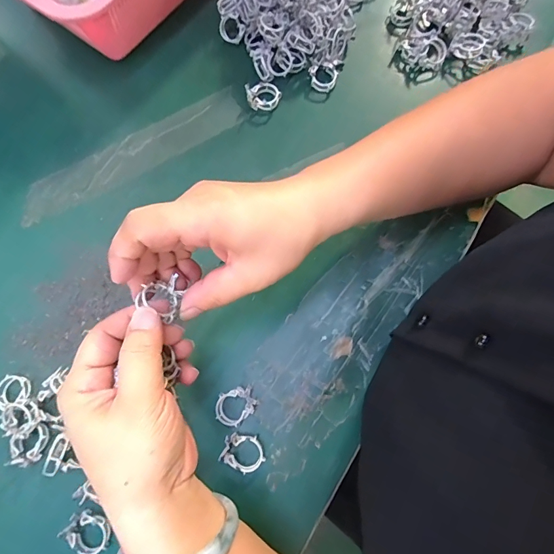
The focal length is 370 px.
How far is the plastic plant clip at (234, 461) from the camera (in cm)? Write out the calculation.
Edges: (218, 459), (265, 459)
Physical span ≈ 3.6 cm
Apparent span = 265 - 218 = 47 px
Distance from the camera = focal length · physical span / apparent span = 370 · 3.6 / 47 = 28.3 cm
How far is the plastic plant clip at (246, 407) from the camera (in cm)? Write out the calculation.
Edges: (215, 406), (256, 406)
Physical span ≈ 3.2 cm
Apparent span = 256 - 215 = 41 px
Distance from the camera = focal length · physical span / apparent span = 370 · 3.2 / 41 = 28.9 cm
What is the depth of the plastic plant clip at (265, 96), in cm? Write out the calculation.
Edges: (246, 96), (281, 96)
Physical span ≈ 3.5 cm
Apparent span = 281 - 246 = 35 px
Distance from the camera = focal length · physical span / apparent span = 370 · 3.5 / 35 = 37.0 cm
